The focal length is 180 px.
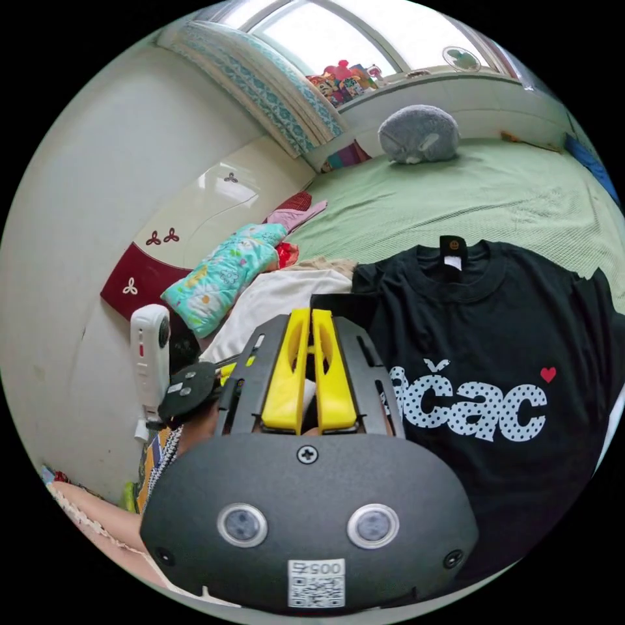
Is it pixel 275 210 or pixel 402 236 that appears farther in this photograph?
pixel 275 210

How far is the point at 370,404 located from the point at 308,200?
3.955ft

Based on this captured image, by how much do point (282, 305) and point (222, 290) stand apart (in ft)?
1.153

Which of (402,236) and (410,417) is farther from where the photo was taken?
(402,236)

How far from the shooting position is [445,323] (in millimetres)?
259

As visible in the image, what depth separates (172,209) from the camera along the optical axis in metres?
0.753

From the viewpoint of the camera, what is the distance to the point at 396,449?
4.5cm

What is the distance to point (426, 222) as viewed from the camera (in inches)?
15.60

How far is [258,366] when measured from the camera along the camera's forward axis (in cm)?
7.8

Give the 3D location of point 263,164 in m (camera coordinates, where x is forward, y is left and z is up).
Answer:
(1.058, 0.358, 1.128)

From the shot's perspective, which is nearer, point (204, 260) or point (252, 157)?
point (204, 260)

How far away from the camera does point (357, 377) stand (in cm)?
7.4

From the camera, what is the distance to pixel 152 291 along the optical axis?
728 mm

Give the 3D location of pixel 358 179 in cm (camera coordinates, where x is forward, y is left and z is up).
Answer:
(87.6, -27.1, 79.8)

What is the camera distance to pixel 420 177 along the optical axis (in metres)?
0.555

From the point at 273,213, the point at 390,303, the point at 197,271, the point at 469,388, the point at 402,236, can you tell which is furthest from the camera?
the point at 273,213

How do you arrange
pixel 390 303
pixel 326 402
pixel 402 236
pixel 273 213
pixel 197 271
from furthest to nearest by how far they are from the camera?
pixel 273 213 > pixel 197 271 > pixel 402 236 > pixel 390 303 > pixel 326 402

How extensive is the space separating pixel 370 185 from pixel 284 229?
48.0 centimetres

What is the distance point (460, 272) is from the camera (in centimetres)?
26.8

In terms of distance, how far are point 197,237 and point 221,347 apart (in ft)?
2.722

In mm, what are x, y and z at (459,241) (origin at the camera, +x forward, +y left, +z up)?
(257, -274, 139)

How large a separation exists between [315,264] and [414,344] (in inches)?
10.57

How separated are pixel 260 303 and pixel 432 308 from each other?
0.347 metres
